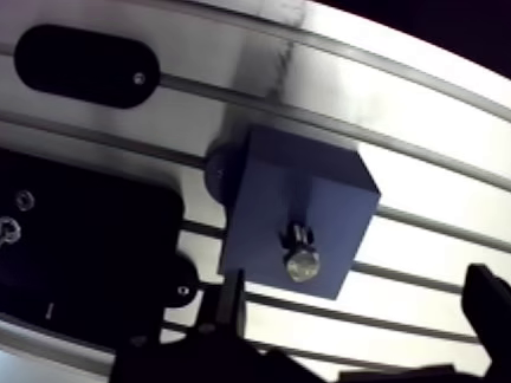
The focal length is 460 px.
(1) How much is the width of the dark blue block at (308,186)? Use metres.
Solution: 0.07
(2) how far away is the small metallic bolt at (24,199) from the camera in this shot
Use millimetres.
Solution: 307
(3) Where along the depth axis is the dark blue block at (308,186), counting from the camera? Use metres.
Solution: 0.24
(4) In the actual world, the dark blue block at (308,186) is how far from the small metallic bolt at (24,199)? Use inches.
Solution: 9
